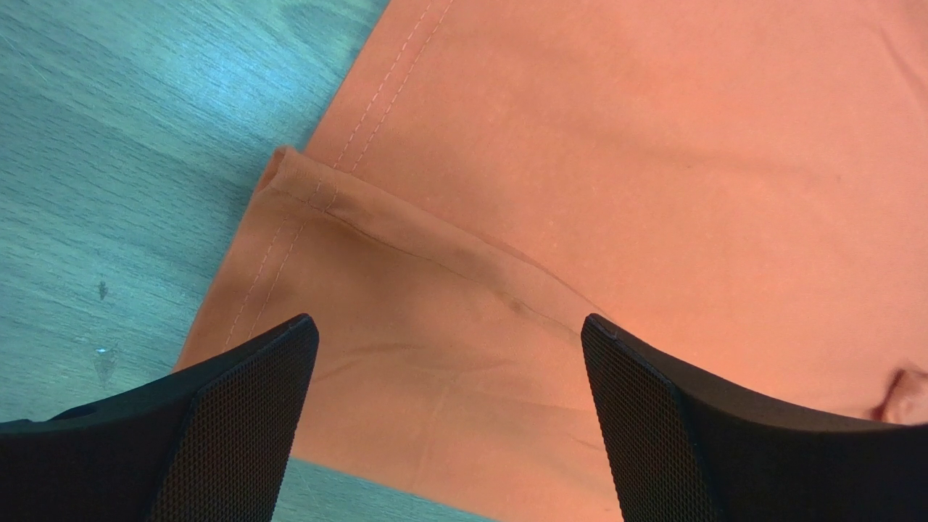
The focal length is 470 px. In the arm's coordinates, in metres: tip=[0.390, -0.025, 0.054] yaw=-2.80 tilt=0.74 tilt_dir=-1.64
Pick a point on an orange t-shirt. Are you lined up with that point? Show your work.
Orange t-shirt: pixel (610, 163)
Spot straight below the gripper: (417, 296)
Gap right in the image ≈ 0.084 m
Gap up in the image ≈ 0.051 m
Image right, in the arm's axes = (cos(yaw), sin(yaw)) = (cos(-2.80), sin(-2.80)) = (-0.942, -0.335)
Image up, in the arm's axes = (-sin(yaw), cos(yaw)) = (0.335, -0.942)
Move = gap right × image right + gap up × image up = 0.084 × (-0.942, -0.335) + 0.051 × (0.335, -0.942) = (-0.062, -0.076) m
Target = tip + move = (0.390, -0.025) + (-0.062, -0.076) = (0.328, -0.101) m
Length of the move = √((-0.062)² + (-0.076)²) = 0.098 m
Lined up (within 0.02 m)? 0.098 ≥ 0.02, so no
